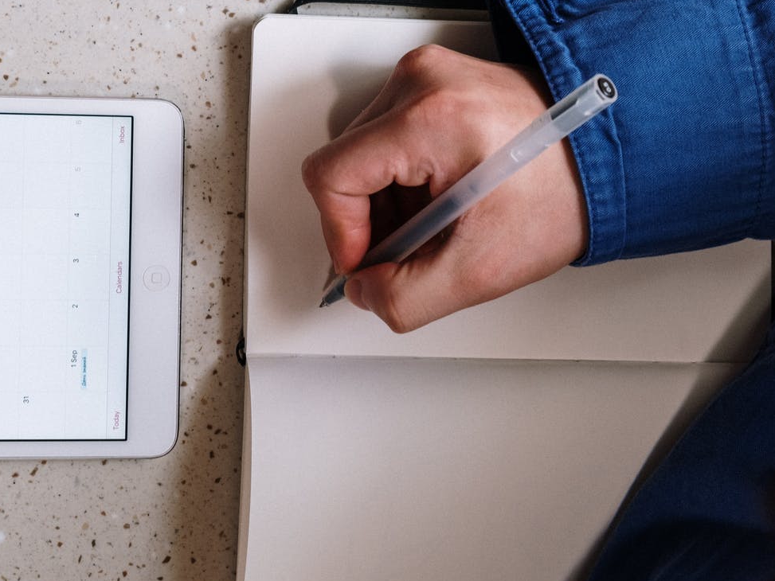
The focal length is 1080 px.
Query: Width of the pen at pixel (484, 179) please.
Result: 0.9 cm
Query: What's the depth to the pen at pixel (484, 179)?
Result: 35.4 cm
